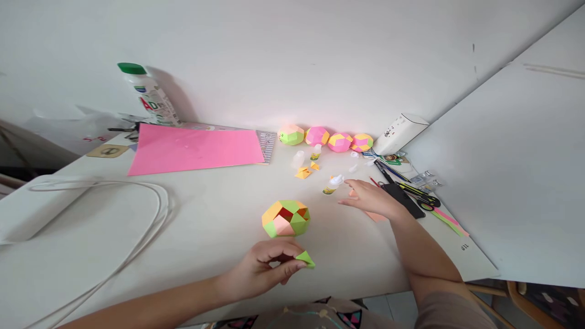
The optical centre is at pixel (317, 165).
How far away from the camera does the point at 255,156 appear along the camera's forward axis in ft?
1.486

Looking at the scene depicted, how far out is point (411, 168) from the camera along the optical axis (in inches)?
24.35

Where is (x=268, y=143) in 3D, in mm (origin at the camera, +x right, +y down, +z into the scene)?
(-176, -106, 520)

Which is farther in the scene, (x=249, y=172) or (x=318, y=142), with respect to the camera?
(x=318, y=142)

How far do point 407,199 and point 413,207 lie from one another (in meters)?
0.034

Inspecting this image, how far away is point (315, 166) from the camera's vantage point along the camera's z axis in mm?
483

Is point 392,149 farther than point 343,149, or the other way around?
point 392,149

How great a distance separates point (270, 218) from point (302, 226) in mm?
60

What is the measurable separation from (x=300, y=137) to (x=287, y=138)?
0.145 ft

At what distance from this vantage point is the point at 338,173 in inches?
19.39

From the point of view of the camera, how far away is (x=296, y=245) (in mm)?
212

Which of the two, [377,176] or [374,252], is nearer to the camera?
[374,252]

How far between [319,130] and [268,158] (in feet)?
0.716

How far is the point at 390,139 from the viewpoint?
561 mm

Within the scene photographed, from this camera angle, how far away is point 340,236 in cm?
34.1

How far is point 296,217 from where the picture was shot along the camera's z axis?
10.49 inches

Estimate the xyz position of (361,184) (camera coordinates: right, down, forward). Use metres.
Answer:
(0.096, 0.052, 0.320)

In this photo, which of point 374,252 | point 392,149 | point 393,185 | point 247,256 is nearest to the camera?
point 247,256

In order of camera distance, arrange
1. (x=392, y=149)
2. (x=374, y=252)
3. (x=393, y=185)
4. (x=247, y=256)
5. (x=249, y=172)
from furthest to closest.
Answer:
(x=392, y=149)
(x=393, y=185)
(x=249, y=172)
(x=374, y=252)
(x=247, y=256)

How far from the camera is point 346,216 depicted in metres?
0.375

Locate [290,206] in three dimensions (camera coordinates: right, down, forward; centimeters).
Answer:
(-5.3, 10.3, 28.0)

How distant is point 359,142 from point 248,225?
0.480 m

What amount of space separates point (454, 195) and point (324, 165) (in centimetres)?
46.4
